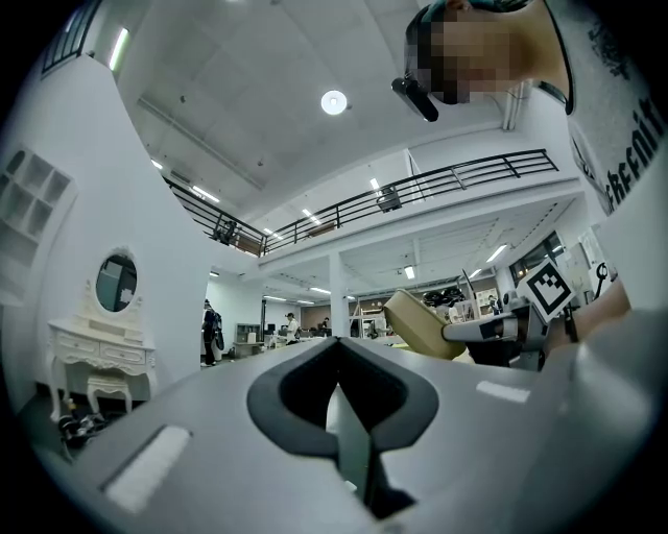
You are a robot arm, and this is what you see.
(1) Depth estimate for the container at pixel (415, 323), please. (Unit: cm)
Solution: Looks like 23.5 cm.
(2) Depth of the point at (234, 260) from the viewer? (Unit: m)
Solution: Roughly 3.426 m from the viewpoint.
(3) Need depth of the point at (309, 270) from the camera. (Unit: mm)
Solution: Depth: 4526 mm.
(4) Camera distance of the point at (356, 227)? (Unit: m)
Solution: Estimated at 2.787 m.
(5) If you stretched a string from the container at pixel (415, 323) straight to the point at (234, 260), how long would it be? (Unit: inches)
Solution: Close to 162.1 in.
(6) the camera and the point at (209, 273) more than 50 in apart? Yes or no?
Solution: yes
